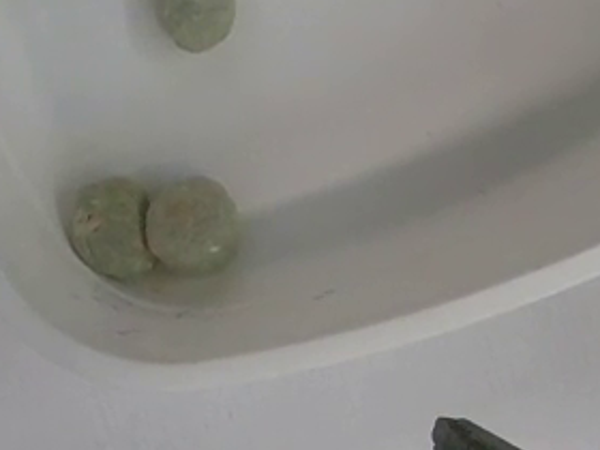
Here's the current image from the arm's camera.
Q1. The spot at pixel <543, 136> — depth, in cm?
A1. Close to 31.9 centimetres.

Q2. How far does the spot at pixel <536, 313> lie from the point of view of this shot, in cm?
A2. About 31.7 centimetres from the camera.

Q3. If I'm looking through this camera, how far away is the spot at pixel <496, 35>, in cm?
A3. Estimated at 32.0 centimetres.

